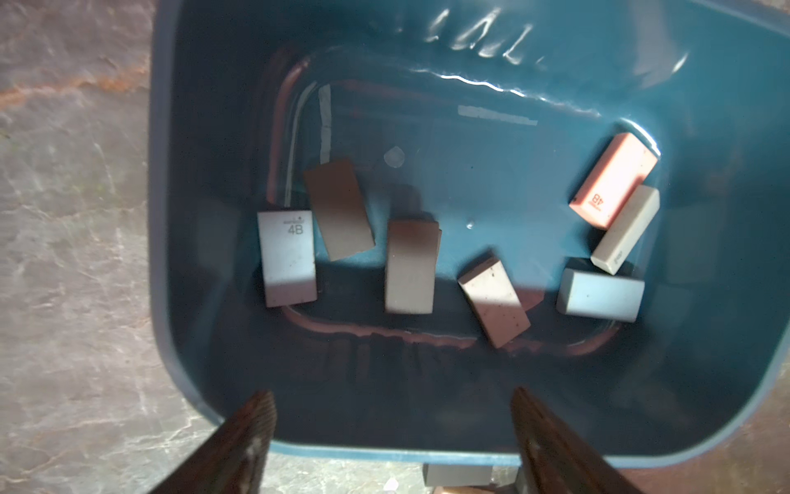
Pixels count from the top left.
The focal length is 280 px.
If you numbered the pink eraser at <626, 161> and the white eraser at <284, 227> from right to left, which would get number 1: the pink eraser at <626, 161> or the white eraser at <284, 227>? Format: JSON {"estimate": "the pink eraser"}
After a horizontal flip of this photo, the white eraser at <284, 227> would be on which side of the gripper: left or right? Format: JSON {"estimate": "right"}
